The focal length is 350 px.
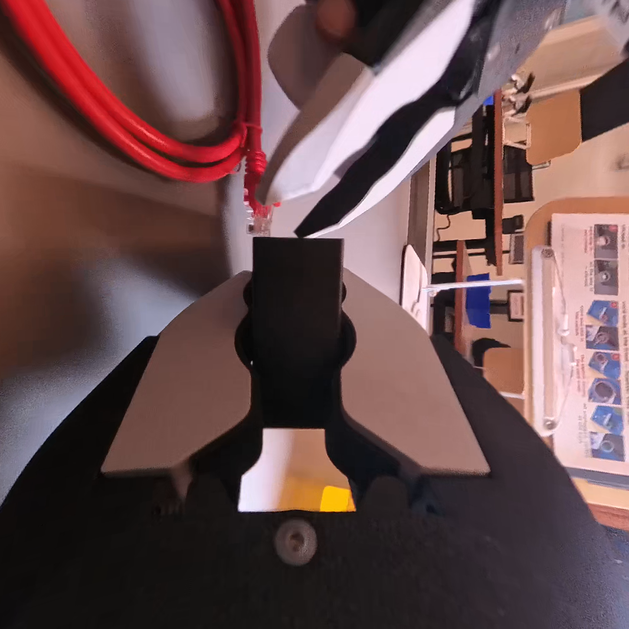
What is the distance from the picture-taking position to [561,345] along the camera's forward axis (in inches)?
16.20

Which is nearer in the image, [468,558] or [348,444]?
[468,558]

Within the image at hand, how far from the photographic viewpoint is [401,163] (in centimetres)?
16.2

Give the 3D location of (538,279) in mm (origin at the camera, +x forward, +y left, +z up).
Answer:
(417, -257, 43)

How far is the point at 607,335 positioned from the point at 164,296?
1.542 feet

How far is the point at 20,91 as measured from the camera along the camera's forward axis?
0.09 metres

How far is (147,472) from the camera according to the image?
0.205 feet

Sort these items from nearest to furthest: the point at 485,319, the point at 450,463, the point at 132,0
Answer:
the point at 450,463
the point at 132,0
the point at 485,319

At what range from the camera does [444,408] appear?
77 millimetres

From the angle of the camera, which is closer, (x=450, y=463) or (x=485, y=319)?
(x=450, y=463)

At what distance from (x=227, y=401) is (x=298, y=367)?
2.4 centimetres

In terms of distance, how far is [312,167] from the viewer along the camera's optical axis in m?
0.12

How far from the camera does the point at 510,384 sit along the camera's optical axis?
5.447ft

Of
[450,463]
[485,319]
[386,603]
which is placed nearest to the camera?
[386,603]

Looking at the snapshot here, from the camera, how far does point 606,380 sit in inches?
15.84

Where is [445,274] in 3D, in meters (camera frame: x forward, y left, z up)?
(1.792, -0.653, 0.211)

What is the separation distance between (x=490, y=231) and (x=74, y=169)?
6.804ft

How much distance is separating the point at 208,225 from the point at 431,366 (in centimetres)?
11.3

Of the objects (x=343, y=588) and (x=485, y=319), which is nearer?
(x=343, y=588)

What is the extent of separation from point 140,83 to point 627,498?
544 millimetres

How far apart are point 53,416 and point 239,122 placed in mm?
137

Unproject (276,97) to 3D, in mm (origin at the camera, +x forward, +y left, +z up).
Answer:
(196, 23, 127)

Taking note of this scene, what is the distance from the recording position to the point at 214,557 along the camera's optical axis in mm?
49
